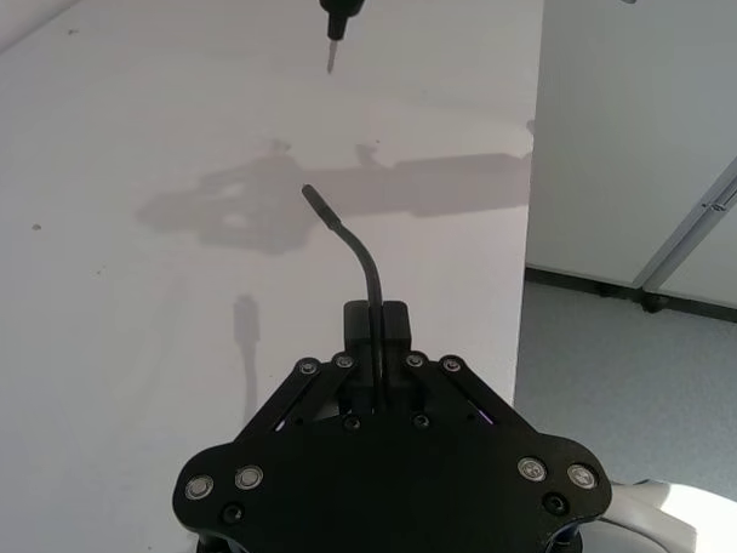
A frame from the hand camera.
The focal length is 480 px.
<question>Range to the spot at pixel (x=472, y=428)? Round it. Spell it out.</question>
<answer>Eleven centimetres</answer>
<question>The spot at pixel (x=227, y=323) and the spot at pixel (x=312, y=141): which one is nearer to the camera?</question>
<answer>The spot at pixel (x=227, y=323)</answer>
<question>the depth at the spot at pixel (x=714, y=148)? Round it. Spell it out.</question>
<answer>Ninety-one centimetres</answer>
<question>Depth of the spot at pixel (x=500, y=241) from the viewer? Round it. Spell it out.</question>
<answer>Thirty-six centimetres</answer>
<question>Please report the distance between the lens and the spot at pixel (x=4, y=416). Round it. Spell it out.</question>
<answer>Twenty-seven centimetres</answer>
<question>From where this photo was taken, how far away is the spot at pixel (x=456, y=330)? Round it. Spell it out.</question>
<answer>Thirty-one centimetres</answer>
